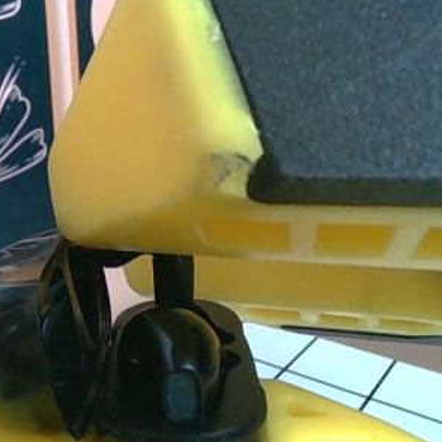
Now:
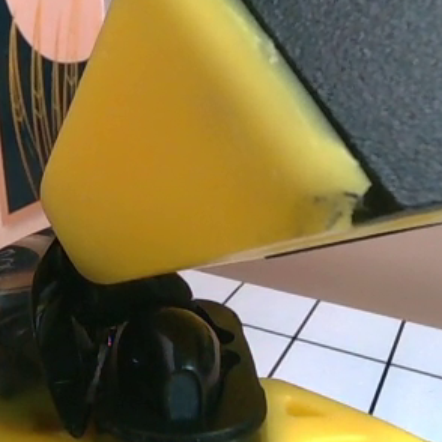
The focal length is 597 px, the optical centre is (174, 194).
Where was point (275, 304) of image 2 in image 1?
[349, 362]
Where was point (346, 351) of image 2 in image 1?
[424, 415]
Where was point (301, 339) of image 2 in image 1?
[376, 399]
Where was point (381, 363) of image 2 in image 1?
out of view
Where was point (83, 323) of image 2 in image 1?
on the gripper
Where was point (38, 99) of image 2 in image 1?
hidden
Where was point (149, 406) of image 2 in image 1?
on the gripper
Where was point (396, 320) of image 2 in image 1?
out of view
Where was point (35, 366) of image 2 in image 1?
on the gripper
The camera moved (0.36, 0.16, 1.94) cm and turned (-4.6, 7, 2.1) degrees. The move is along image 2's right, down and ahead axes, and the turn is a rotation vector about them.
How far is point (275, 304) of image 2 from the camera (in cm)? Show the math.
Match in image 1: (349, 362)
Lens distortion: small
Without the rotation = (349, 362) rotated by (4.6, -7, -2.1) degrees = (275, 303)
Shift in y = 303 - 304 = -1 px, too small to triangulate
Estimated depth ~ 71.9 cm
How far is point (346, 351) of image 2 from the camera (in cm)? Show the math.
Match in image 1: (424, 415)
Lens distortion: small
Without the rotation = (424, 415) rotated by (4.6, -7, -2.1) degrees = (344, 347)
Shift in y = 347 - 351 = -4 px, too small to triangulate
Estimated depth ~ 62.7 cm
